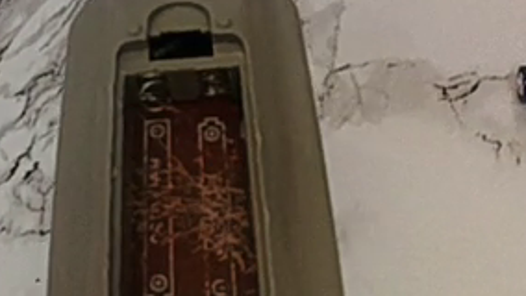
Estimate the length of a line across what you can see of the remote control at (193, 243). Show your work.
Real size ≈ 4.6 cm
Edge pixels: (50, 243), (334, 243)
Size in pixels = 334 - 50 = 284 px
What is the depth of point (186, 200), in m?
0.103
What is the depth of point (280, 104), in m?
0.110
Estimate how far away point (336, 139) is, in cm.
17.1
